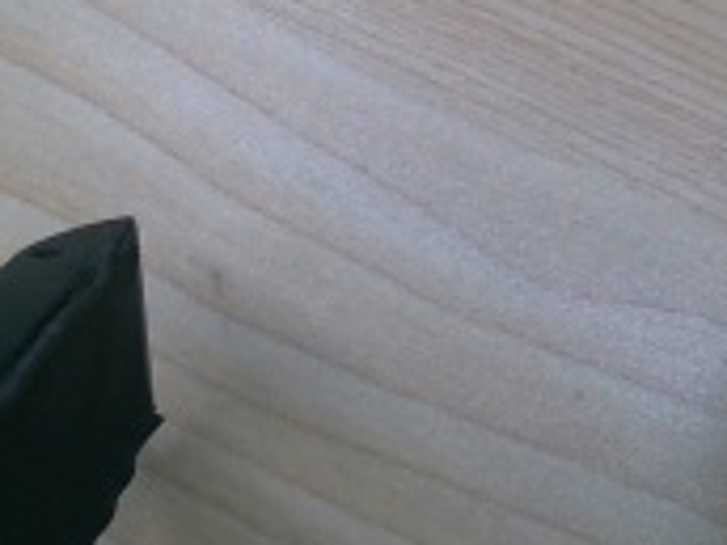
### In this picture, how far from the camera is the surface at (369, 276)?
A: 11.6 centimeters
B: 7.6 centimeters
A

### Distance of the surface at (378, 449) from the lens?
A: 5.1 centimeters
B: 10.8 centimeters
B

### Please report the distance between the lens and the surface at (128, 204).
A: 24.7 centimeters
B: 12.3 centimeters
B

### Can you tell how far the surface at (285, 280) is from the camera?
A: 11.7 centimeters
B: 19.2 centimeters
C: 31.5 centimeters
A

### What depth does the camera see the surface at (407, 149) at?
A: 7.4 centimeters
B: 12.3 centimeters
B

### Can you estimate how far the surface at (712, 369) is from the surface at (378, 449)?
A: 8.9 centimeters
B: 4.1 centimeters
B

### Distance of the surface at (479, 340) from the lens?
A: 11.2 centimeters
B: 6.1 centimeters
A

